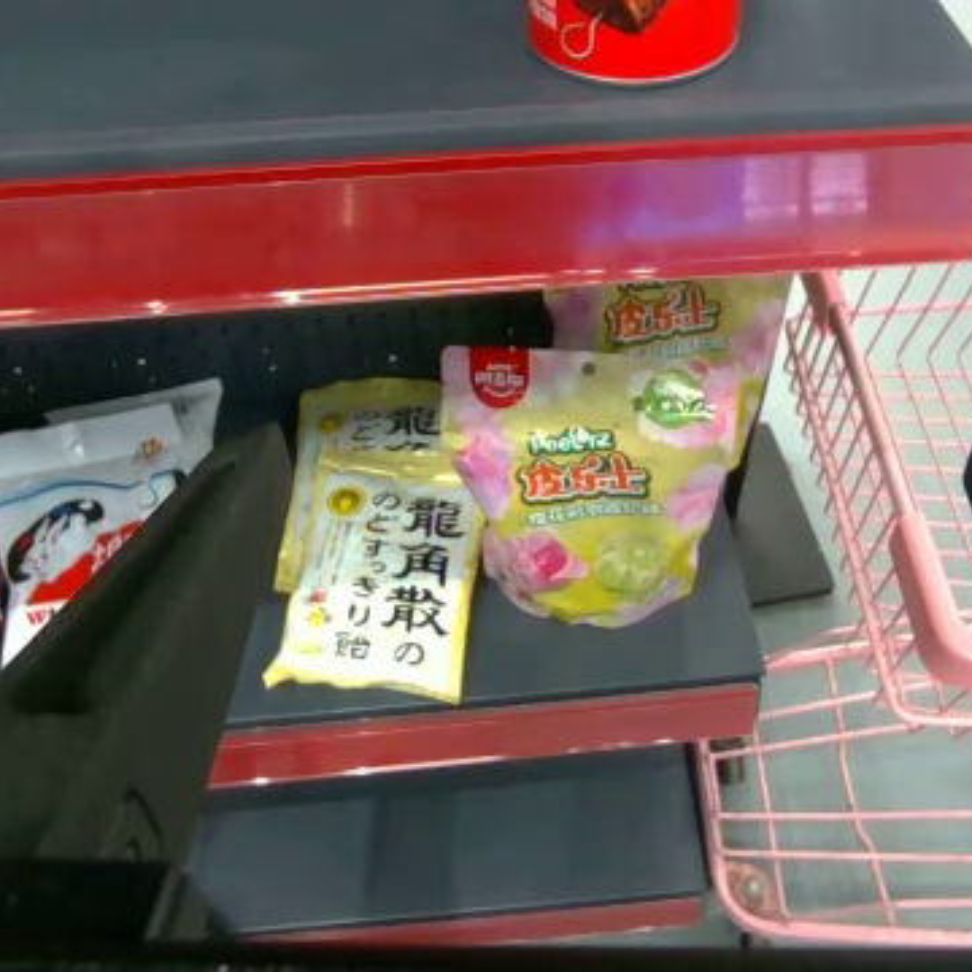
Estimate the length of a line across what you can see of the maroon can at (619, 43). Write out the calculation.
Physical span ≈ 6.2 cm
Endpoints: (533, 43), (735, 43)
Apparent span = 735 − 533 = 202 px
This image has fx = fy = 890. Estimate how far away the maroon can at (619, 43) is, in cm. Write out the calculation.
Distance from the camera = focal length × physical span / apparent span = 890 × 6.2 / 202 = 27.3 cm
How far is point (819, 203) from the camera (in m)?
0.27
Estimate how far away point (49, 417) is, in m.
0.71
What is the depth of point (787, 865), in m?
0.97
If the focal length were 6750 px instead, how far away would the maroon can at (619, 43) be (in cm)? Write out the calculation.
Distance from the camera = focal length × physical span / apparent span = 6750 × 6.2 / 202 = 207.2 cm
